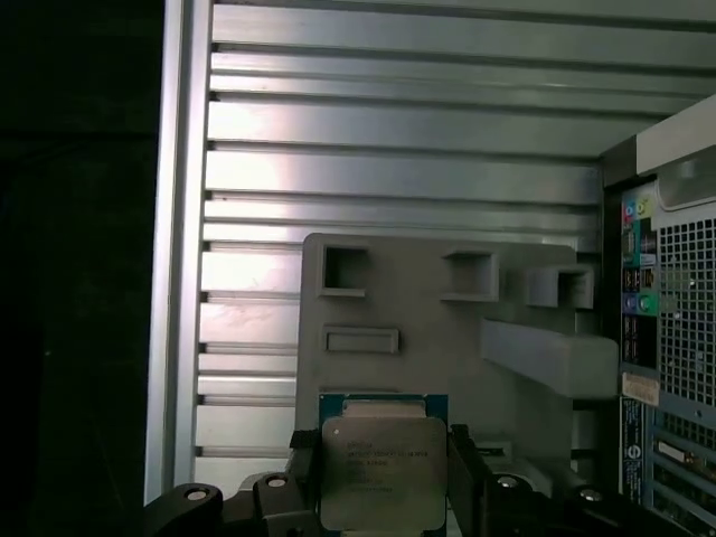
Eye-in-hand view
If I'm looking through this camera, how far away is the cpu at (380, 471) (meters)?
0.149

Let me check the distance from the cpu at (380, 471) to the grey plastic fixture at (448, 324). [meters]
0.209

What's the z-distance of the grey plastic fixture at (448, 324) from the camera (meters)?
0.346

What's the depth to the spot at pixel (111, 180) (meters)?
1.157

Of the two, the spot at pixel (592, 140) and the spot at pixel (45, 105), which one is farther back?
spot at pixel (45, 105)

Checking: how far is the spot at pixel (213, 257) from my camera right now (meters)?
0.347

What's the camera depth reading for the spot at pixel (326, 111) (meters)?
0.355

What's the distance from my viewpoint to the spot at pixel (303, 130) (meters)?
0.354

